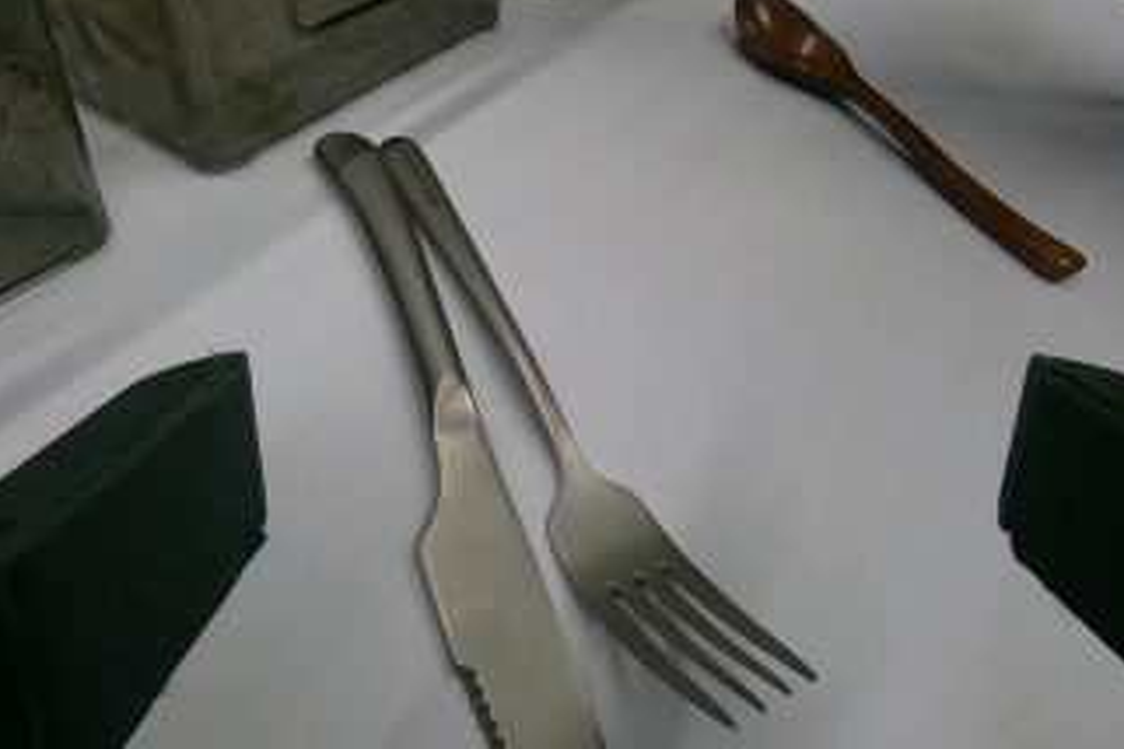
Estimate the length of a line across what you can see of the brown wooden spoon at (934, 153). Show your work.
True size ≈ 17.2 cm
Endpoints: (735, 2), (1081, 265)
Size in pixels = sqrt((1081 - 735)^2 + (265 - 2)^2) = 435 px
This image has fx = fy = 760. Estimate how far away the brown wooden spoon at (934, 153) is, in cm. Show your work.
Distance = focal length * true size / size in pixels = 760 * 17.2 / 435 = 30.1 cm
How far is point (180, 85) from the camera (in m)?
0.204
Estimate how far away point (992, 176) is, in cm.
29.0
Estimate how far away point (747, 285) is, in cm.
22.4
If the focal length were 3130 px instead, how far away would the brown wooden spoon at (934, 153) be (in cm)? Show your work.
Distance = focal length * true size / size in pixels = 3130 * 17.2 / 435 = 123.8 cm
